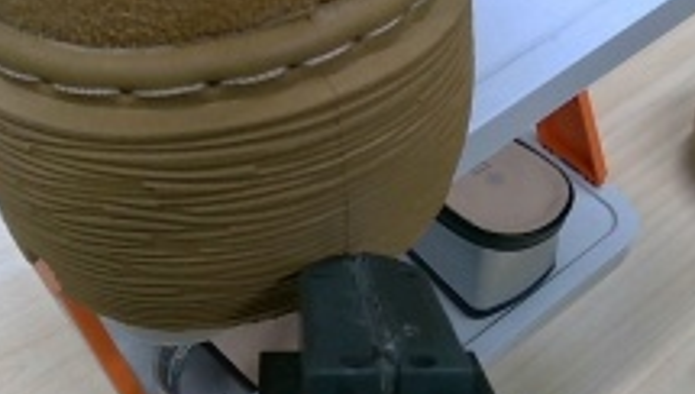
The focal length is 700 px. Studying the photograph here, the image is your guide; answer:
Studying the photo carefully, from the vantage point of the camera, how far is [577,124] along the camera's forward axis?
338 mm

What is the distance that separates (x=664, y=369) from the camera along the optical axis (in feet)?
0.995

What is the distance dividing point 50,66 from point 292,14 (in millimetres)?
37

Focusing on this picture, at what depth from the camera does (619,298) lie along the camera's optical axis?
326 millimetres

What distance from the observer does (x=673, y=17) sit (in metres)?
0.180

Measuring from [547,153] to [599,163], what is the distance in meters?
0.028

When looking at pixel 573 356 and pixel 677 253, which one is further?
pixel 677 253

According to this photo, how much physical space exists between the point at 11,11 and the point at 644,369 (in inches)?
11.27

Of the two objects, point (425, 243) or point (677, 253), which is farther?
point (677, 253)

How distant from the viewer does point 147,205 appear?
0.114 meters

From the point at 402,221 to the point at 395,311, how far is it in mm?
47

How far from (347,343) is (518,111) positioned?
0.287ft

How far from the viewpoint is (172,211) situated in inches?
4.54

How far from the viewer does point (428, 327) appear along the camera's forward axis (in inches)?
3.48

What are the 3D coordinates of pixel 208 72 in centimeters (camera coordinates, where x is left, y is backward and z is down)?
(2.1, -10.5, -1.8)

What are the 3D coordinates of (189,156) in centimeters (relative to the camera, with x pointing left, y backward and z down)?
(2.5, -10.9, -0.6)

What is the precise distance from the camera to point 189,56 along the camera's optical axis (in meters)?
0.104

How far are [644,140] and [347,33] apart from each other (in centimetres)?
32.0

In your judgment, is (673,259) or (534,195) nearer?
(534,195)

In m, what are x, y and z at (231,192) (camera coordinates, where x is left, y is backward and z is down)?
(0.019, -0.115, -0.001)

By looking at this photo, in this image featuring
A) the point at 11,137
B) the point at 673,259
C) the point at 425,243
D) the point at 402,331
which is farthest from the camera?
the point at 673,259

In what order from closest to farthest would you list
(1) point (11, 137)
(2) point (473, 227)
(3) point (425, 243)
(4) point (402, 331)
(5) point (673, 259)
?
(4) point (402, 331) < (1) point (11, 137) < (2) point (473, 227) < (3) point (425, 243) < (5) point (673, 259)

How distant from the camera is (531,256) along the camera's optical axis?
28.0cm
